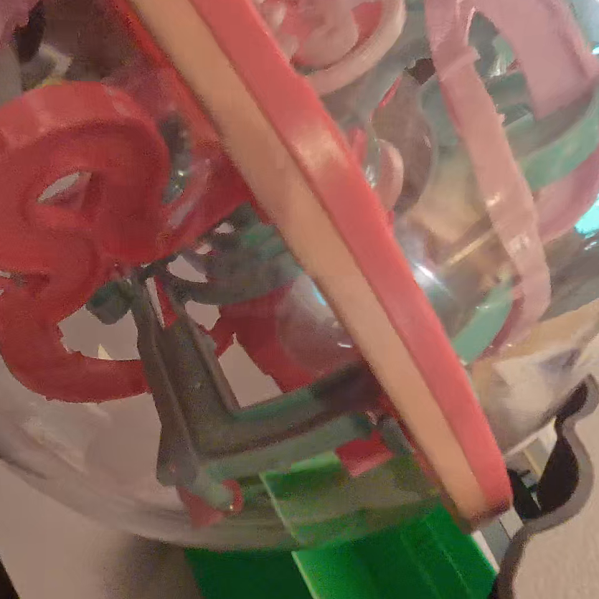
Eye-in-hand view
The picture puts the sphere seen at x=270, y=171 at a depth of 6.2 cm.
From where the picture was taken, pixel x=302, y=288 is about 8.2 cm away.
Between pixel x=64, y=49 and the sphere seen at x=270, y=171, the distance is 3.3 cm.
Pixel x=266, y=437 lies at roughly 8.2 cm from the camera.
Measured in 3D, the distance from pixel x=480, y=351 to pixel x=513, y=363 is 0.8 cm.
distance from pixel x=265, y=491 to pixel x=302, y=288 is roughly 3.2 cm
The depth of pixel x=480, y=351 is 8.5 cm.
